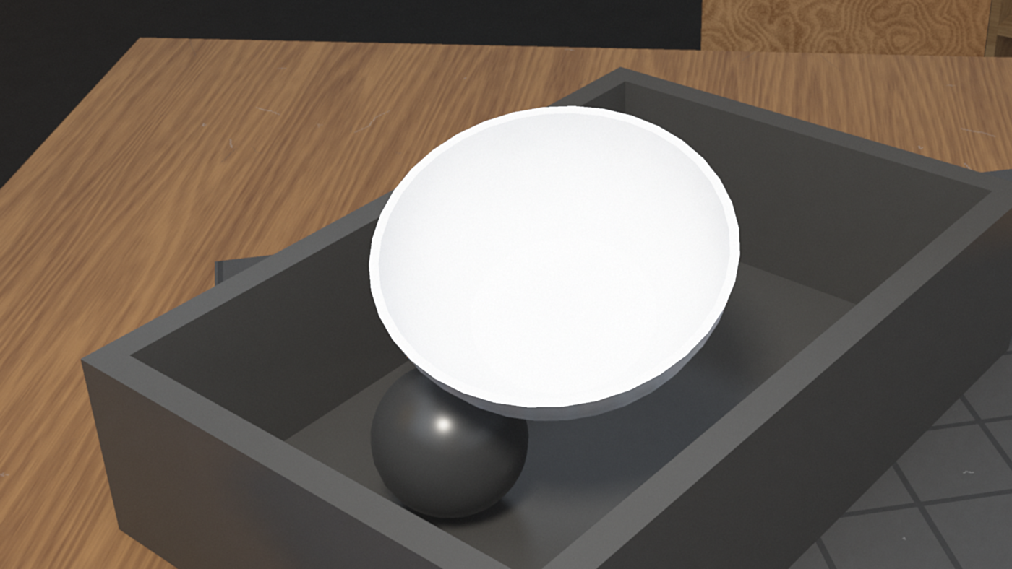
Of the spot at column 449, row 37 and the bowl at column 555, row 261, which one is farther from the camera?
the spot at column 449, row 37
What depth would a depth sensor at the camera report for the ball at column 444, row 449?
51.2 centimeters
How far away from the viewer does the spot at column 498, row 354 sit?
53.6 centimeters
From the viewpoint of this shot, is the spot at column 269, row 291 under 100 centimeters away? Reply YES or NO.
YES
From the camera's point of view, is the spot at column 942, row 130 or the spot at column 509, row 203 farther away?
the spot at column 942, row 130
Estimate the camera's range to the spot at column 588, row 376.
52.6 centimeters
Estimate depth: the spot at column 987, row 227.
56.4 centimeters
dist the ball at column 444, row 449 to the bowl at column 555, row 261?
8.6 centimeters
